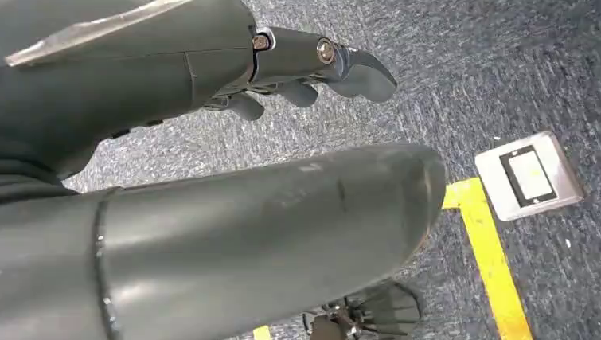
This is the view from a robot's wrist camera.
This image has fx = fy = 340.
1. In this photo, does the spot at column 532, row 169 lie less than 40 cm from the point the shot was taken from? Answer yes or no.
no
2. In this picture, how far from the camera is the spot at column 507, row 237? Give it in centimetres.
From the viewpoint of this photo, the spot at column 507, row 237 is 57 cm away.
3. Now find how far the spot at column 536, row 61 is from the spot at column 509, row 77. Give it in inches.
A string stretched from the spot at column 509, row 77 to the spot at column 536, row 61 would measure 2 in.
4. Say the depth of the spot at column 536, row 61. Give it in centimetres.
The spot at column 536, row 61 sits 58 cm from the camera.
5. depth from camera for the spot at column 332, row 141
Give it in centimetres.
In camera coordinates, the spot at column 332, row 141 has a depth of 74 cm.
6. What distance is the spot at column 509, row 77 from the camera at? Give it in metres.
The distance from the camera to the spot at column 509, row 77 is 0.59 m.
